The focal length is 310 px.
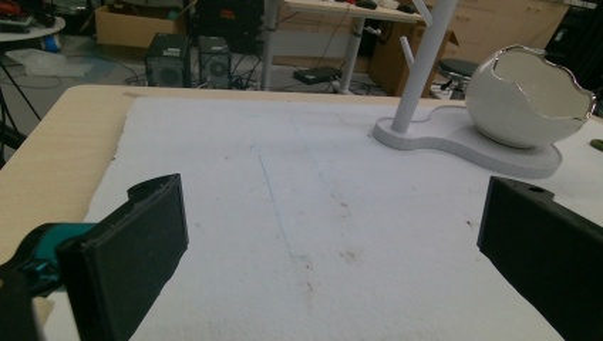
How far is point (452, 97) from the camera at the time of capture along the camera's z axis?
1773mm

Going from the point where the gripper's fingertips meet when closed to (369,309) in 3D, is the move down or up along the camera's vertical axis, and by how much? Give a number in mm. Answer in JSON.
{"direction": "down", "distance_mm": 79}

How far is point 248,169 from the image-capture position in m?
0.29

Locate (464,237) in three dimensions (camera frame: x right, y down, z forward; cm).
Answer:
(13.7, 5.7, 25.9)

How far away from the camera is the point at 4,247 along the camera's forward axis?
0.671ft

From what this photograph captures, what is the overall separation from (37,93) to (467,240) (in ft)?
6.96

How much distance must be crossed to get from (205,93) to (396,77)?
2.14 meters

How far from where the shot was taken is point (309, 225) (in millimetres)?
243

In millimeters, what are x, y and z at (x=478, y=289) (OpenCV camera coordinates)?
(125, 84, 218)

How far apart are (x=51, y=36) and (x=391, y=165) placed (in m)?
2.71

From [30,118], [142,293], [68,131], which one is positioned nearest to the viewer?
[142,293]

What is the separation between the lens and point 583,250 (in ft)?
0.20

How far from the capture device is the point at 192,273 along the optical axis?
19.3cm

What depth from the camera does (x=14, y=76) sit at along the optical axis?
68.29 inches

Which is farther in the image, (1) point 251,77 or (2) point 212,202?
(1) point 251,77

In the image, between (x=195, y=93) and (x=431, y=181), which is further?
(x=195, y=93)

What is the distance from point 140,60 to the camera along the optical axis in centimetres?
221.9

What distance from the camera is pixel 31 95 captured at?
1595mm

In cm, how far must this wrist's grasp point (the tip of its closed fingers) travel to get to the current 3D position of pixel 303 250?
11.9

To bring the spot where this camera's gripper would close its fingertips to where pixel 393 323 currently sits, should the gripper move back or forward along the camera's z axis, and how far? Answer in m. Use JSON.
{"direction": "forward", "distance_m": 0.073}

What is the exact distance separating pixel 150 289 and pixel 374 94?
8.105 ft

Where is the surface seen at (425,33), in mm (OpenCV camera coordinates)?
(126, -140, 313)

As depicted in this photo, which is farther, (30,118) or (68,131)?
(30,118)

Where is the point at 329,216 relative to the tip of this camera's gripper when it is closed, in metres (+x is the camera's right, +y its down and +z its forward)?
(0.013, 0.031, 0.141)

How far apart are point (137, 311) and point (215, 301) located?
12.9 cm

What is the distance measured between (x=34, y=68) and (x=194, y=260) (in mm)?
2329

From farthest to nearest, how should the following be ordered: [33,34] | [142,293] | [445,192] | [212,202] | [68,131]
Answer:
[33,34], [68,131], [445,192], [212,202], [142,293]
